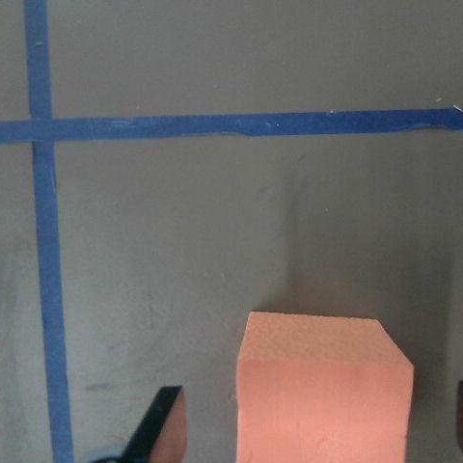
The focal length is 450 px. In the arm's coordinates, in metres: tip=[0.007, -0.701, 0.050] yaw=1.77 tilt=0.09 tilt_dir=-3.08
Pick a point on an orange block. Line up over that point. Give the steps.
Orange block: at (326, 381)
Spot straight below the gripper: (317, 394)
Gap right in the picture ≈ 0.003 m
Gap up in the picture ≈ 0.009 m
Picture right, in the arm's axes = (cos(yaw), sin(yaw)) = (cos(1.77), sin(1.77)) = (-0.198, 0.980)
Picture up, in the arm's axes = (-sin(yaw), cos(yaw)) = (-0.980, -0.198)
Move = gap right * picture right + gap up * picture up = 0.003 * (-0.198, 0.980) + 0.009 * (-0.980, -0.198) = (-0.009, 0.001) m
Target = tip + move = (0.007, -0.701) + (-0.009, 0.001) = (-0.002, -0.700) m
Length of the move = sqrt((-0.009)^2 + 0.001^2) = 0.009 m
Lined up before moving (within 0.02 m)? 0.009 < 0.02, so yes
